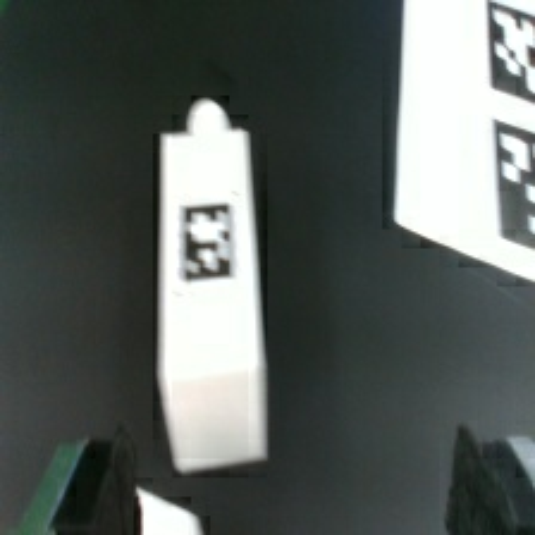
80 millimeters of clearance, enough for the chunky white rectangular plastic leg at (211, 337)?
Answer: yep
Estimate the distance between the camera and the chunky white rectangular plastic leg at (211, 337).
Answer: 138 millimeters
